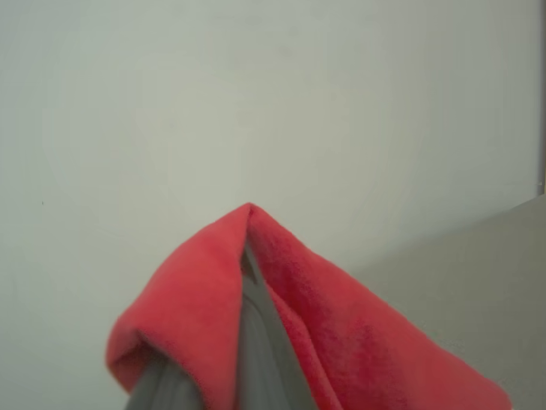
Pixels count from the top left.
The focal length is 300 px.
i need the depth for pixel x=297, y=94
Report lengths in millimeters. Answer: Estimated at 576 millimeters.
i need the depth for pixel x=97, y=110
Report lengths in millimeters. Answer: Estimated at 435 millimeters.
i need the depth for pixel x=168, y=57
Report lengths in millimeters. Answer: Estimated at 472 millimeters.
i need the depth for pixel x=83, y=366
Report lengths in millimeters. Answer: Estimated at 460 millimeters.
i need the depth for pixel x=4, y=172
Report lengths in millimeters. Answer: Estimated at 386 millimeters.
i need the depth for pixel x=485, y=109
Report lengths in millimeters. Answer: Estimated at 800 millimeters.
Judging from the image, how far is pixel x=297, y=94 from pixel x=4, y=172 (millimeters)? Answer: They're about 498 millimeters apart.
